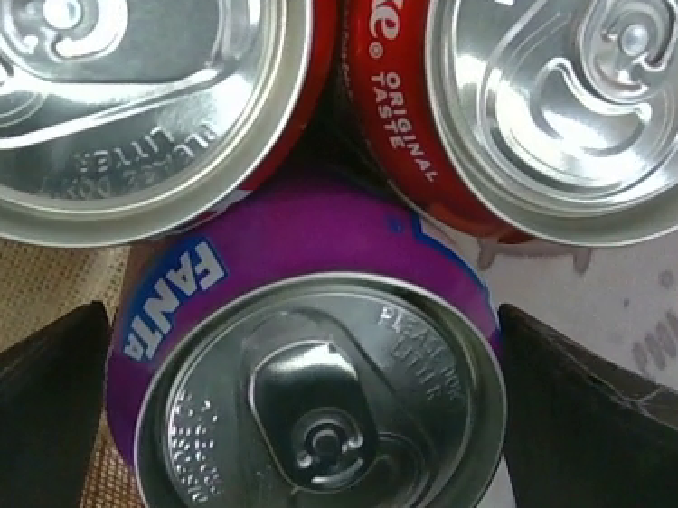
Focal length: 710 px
the Coke can seen at (602, 13) depth from viewpoint: 8.4 centimetres.
the purple Fanta can seen at (313, 411) depth from viewpoint: 9.6 centimetres.
the red can seen at (60, 13) depth from viewpoint: 7.3 centimetres.
the spot at (311, 503) depth from viewpoint: 10.3 centimetres.
the spot at (33, 434) depth from viewpoint: 10.7 centimetres.
